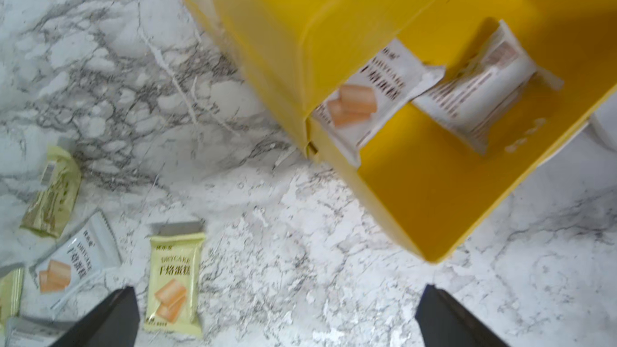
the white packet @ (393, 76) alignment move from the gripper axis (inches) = right 2.7; up 1.5
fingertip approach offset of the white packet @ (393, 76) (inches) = 4.2
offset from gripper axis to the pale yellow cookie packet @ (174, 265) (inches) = left 3.5; down 5.2
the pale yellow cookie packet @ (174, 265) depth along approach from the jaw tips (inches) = 5.1
